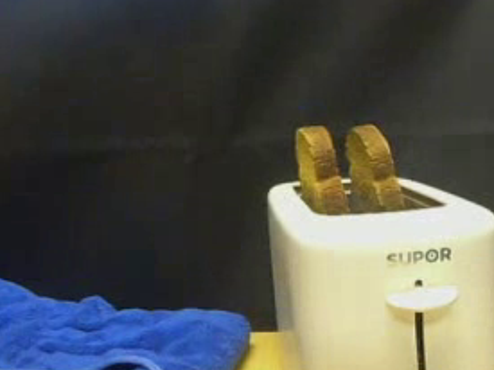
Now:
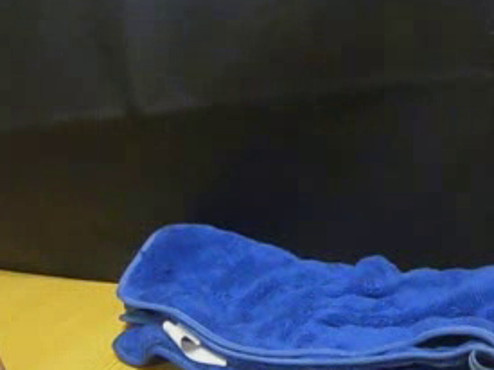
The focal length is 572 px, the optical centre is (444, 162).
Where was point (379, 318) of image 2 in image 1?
[84, 348]
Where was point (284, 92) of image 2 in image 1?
[17, 151]
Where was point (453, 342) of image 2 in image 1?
[125, 368]
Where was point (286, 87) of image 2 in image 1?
[19, 146]
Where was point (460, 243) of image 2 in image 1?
[163, 287]
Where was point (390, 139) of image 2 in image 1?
[100, 195]
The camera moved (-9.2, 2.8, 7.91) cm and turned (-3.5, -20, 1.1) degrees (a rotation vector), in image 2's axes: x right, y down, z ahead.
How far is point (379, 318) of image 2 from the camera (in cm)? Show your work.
Match in image 1: (84, 348)
Lens distortion: too large to triangulate
Depth by eye ≈ 36.3 cm
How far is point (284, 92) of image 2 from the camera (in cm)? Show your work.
Match in image 1: (17, 151)
Lens distortion: too large to triangulate
Depth by eye ≈ 43.5 cm
